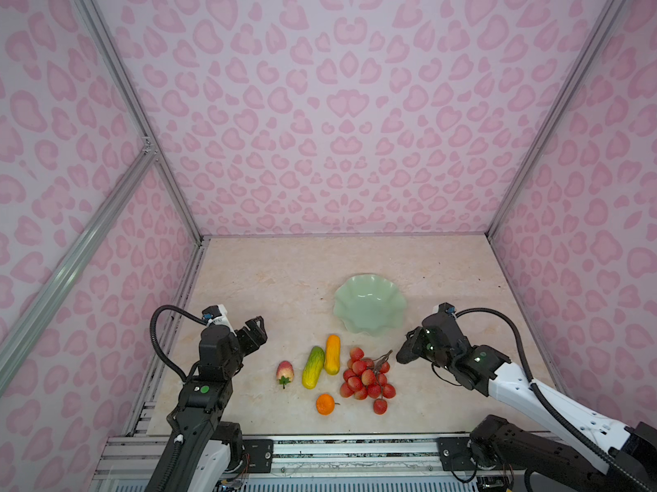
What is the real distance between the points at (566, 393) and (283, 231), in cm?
108.0
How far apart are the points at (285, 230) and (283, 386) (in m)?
0.641
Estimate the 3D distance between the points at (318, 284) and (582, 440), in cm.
78.9
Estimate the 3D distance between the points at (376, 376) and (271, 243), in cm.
65.4
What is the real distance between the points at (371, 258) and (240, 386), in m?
0.624
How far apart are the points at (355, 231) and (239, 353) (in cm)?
73.0
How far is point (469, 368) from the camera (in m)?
0.576
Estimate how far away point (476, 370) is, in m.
0.564
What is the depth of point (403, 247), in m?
1.205
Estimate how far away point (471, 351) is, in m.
0.610
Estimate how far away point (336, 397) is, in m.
0.837
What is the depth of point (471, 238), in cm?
123.3
